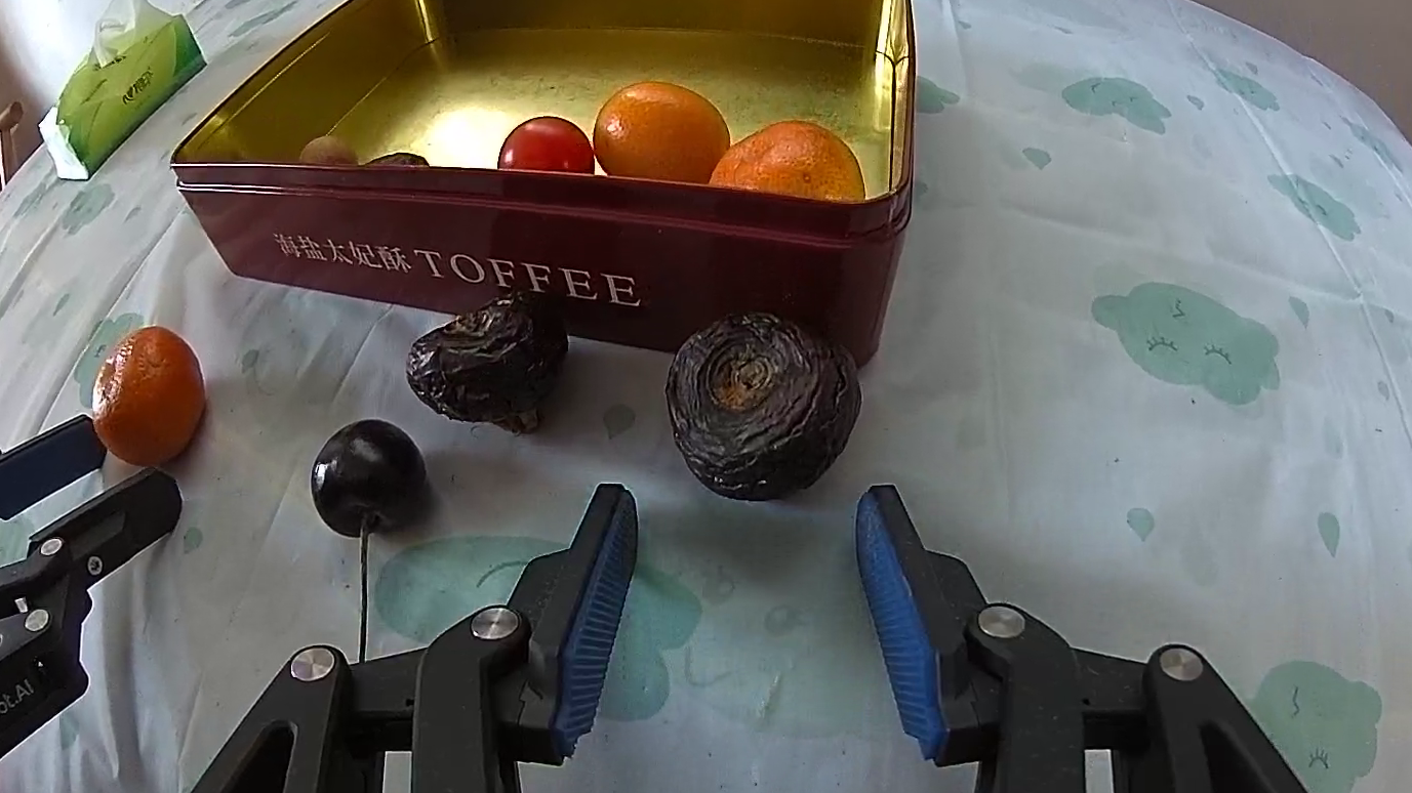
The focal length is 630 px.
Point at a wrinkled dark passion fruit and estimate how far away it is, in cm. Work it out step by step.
Pixel: (762, 398)
Edge pixels: (671, 367), (842, 450)
Apparent span = sqrt((842 - 671)^2 + (450 - 367)^2) = 190 px
True span: about 3.8 cm
Distance from the camera = focal length * true span / apparent span = 630 * 3.8 / 190 = 12.6 cm
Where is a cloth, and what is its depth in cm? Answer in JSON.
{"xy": [1207, 374], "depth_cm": 15.0}
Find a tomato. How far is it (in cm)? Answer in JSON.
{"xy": [540, 143], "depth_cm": 16.5}
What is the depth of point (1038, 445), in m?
0.138
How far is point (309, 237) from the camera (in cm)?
14.8
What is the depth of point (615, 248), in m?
0.130
